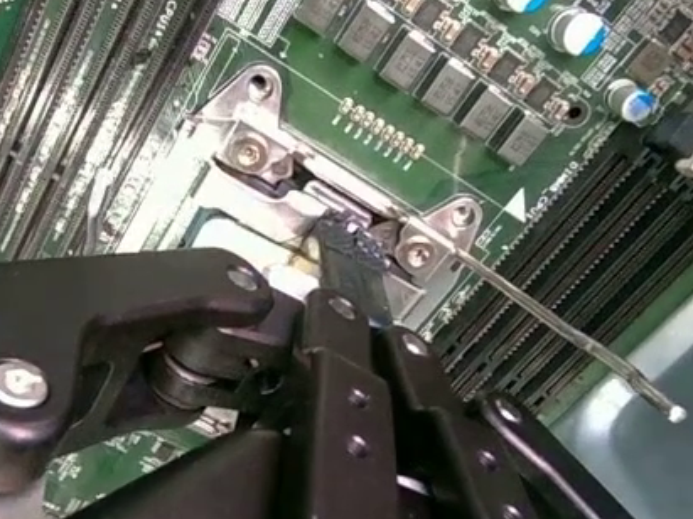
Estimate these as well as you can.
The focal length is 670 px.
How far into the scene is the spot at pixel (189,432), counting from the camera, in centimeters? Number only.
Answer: 18.8
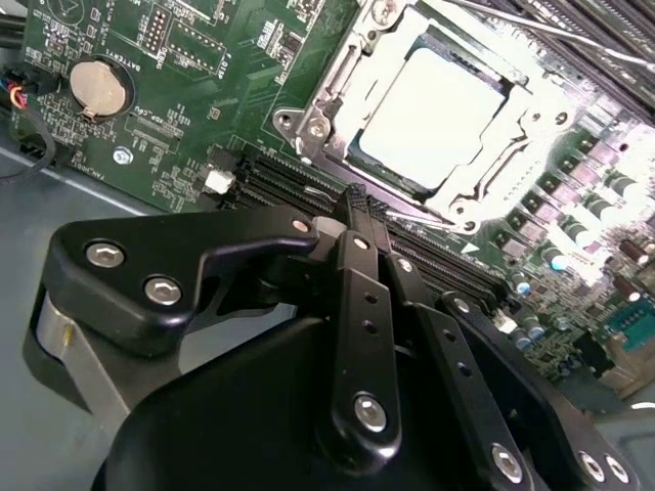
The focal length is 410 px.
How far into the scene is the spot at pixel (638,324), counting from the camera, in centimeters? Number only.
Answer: 20.5
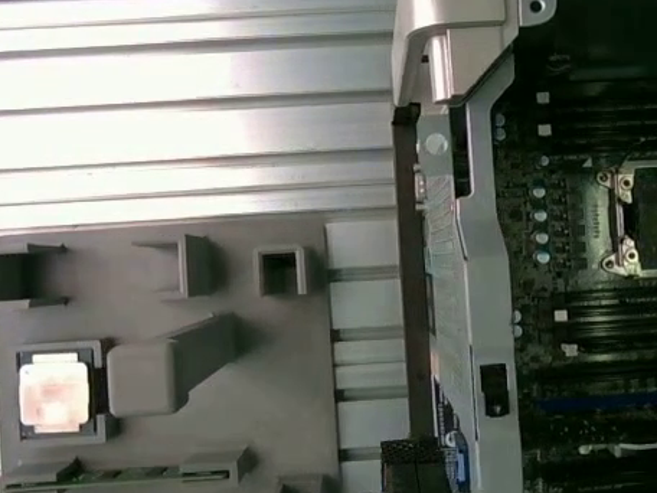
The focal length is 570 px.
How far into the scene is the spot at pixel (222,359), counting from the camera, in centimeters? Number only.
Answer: 35.5
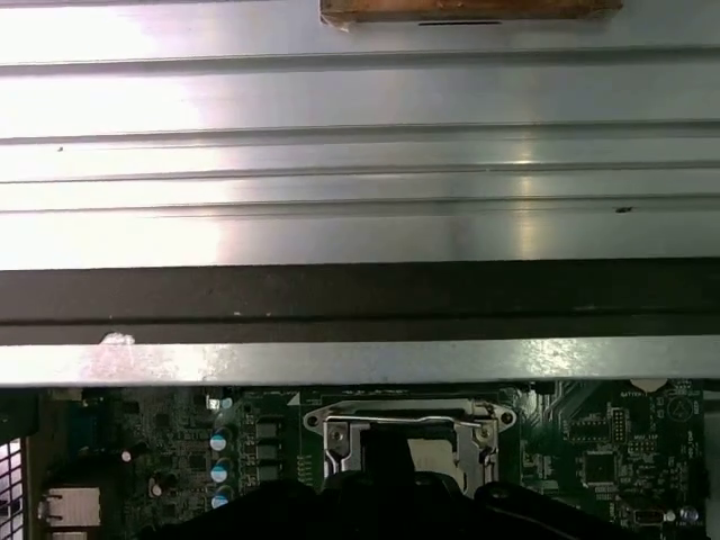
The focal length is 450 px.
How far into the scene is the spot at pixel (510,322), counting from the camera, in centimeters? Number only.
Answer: 6.7
